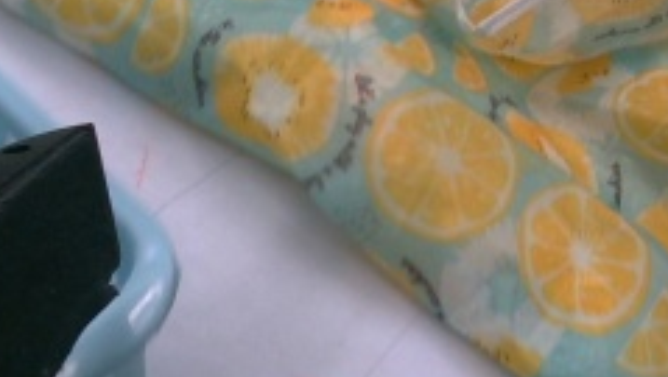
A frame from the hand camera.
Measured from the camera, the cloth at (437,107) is 21 centimeters away.
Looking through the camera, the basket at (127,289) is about 11 centimeters away.
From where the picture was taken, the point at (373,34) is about 22 centimeters away.
